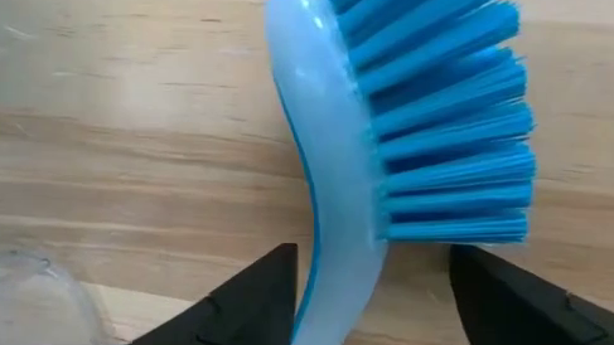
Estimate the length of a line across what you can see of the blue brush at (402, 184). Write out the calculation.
Real size ≈ 4.6 cm
Opposite edges: (311, 187), (531, 181)
Apparent size = sqrt((531 - 311)^2 + (187 - 181)^2) = 220 px
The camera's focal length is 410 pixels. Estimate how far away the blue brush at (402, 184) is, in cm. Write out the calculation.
Distance from the camera = focal length * real size / apparent size = 410 * 4.6 / 220 = 8.6 cm
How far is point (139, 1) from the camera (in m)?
0.101
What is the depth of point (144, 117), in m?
0.110
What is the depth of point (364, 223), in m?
0.094
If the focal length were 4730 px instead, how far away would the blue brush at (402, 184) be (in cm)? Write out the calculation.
Distance from the camera = focal length * real size / apparent size = 4730 * 4.6 / 220 = 98.9 cm
